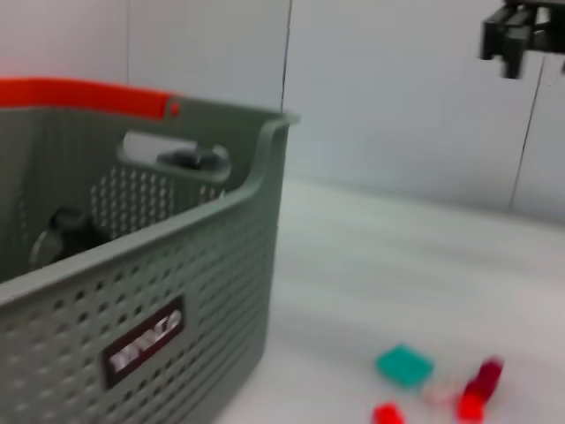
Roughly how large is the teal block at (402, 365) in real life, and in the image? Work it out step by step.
Physical size ≈ 3.6 cm
Endpoints: (383, 354), (426, 379)
Size in pixels = √((426 − 383)² + (379 − 354)²) = 50 px
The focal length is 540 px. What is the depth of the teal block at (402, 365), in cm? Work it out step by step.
Depth = focal length × physical size / size in pixels = 540 × 3.6 / 50 = 38.9 cm
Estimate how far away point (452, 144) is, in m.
0.84
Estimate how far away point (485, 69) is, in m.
0.79
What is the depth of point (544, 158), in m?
0.80
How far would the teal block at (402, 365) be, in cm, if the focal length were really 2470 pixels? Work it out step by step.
Depth = focal length × physical size / size in pixels = 2470 × 3.6 / 50 = 177.8 cm
